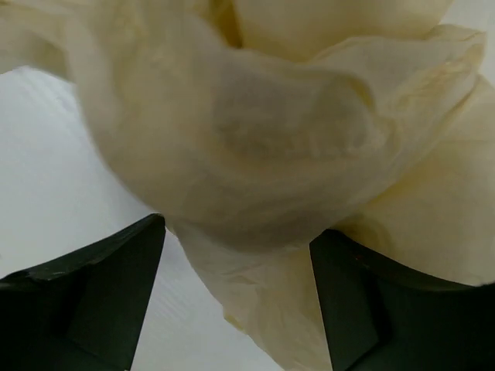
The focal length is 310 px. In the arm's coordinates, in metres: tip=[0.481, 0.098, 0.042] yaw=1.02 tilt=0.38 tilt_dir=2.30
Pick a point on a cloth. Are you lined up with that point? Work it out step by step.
Cloth: at (267, 125)
Where the gripper would land: (235, 222)
Error right in the image ≈ 0.012 m
Error up in the image ≈ 0.052 m
Image right, in the arm's axes = (cos(yaw), sin(yaw)) = (cos(1.02), sin(1.02)) = (0.523, 0.852)
Image up, in the arm's axes = (-sin(yaw), cos(yaw)) = (-0.852, 0.523)
Move = error right × image right + error up × image up = 0.012 × (0.523, 0.852) + 0.052 × (-0.852, 0.523) = (-0.038, 0.037) m
Goal = tip + move = (0.481, 0.098) + (-0.038, 0.037) = (0.443, 0.135) m
Length of the move = √((-0.038)² + 0.037²) = 0.053 m
Lined up (within 0.02 m)? 0.053 ≥ 0.02, so no
